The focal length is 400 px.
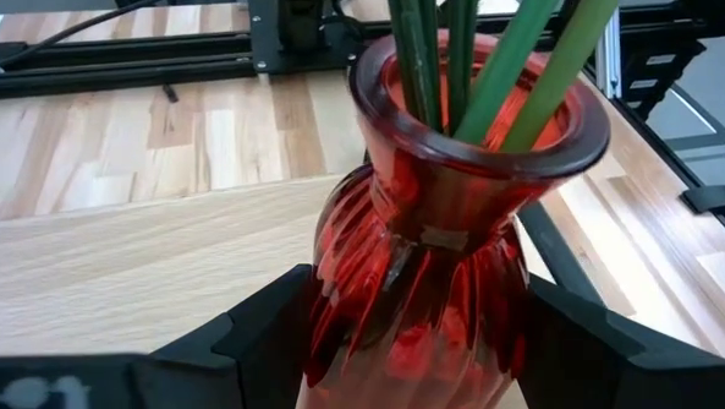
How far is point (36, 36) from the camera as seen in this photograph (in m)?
0.514

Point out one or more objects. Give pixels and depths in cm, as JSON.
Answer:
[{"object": "red vase", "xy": [429, 270], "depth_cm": 7.3}]

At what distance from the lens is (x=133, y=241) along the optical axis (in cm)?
16.7

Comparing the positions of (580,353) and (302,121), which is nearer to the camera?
(580,353)

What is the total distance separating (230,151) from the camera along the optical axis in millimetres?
408

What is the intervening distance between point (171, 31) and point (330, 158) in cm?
32.4

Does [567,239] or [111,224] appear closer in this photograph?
[111,224]

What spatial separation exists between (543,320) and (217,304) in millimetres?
118

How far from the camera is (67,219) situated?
0.567ft

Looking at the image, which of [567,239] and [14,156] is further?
[14,156]

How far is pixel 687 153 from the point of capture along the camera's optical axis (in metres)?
1.709

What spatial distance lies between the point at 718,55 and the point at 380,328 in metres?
3.043

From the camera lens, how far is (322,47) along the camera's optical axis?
486 mm

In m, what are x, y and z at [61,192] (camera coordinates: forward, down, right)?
(0.367, -0.011, -0.277)

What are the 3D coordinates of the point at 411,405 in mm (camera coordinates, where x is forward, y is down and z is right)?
(81, 42, 10)

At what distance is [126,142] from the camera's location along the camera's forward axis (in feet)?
1.350

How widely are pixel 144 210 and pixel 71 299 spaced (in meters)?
0.045

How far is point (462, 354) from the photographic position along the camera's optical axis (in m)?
0.076
